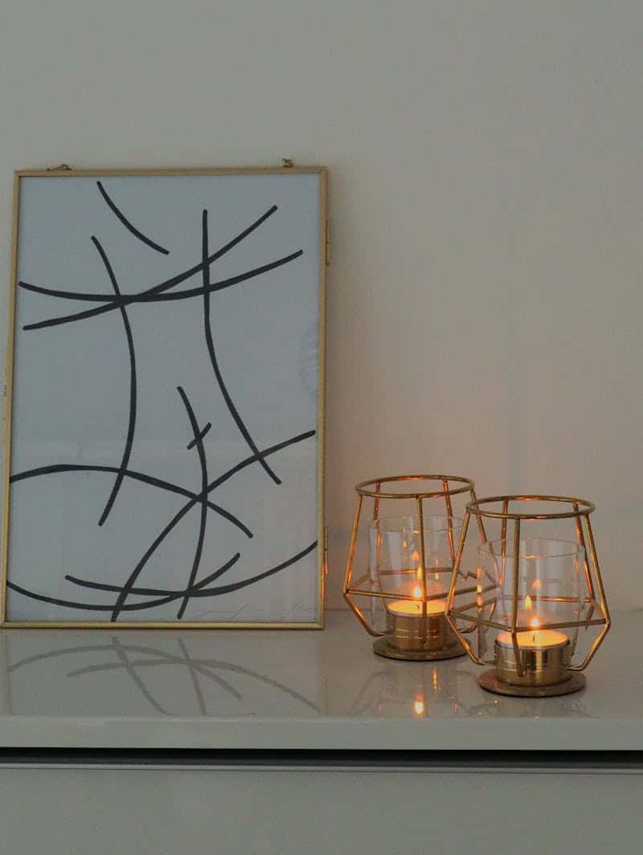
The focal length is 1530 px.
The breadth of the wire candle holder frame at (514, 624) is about 8.4 centimeters.
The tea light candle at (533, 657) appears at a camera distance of 80.9 centimeters.
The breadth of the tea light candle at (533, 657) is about 3.9 centimeters.
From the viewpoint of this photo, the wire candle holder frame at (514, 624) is 80.1 centimeters away.
